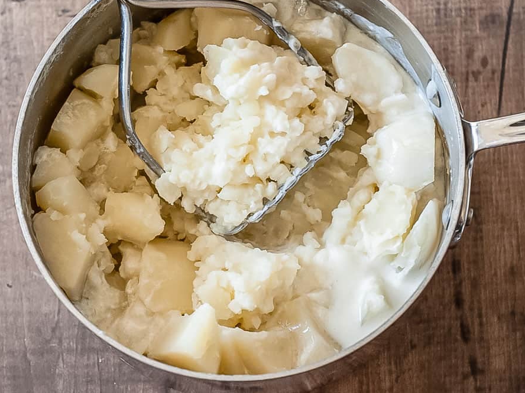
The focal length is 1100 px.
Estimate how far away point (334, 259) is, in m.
0.477
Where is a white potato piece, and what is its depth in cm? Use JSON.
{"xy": [240, 279], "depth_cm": 46.6}
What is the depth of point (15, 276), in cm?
51.5
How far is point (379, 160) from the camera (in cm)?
48.8
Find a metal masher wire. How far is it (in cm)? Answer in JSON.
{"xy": [269, 24], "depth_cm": 50.1}
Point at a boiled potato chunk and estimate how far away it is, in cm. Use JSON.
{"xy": [64, 250], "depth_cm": 46.3}
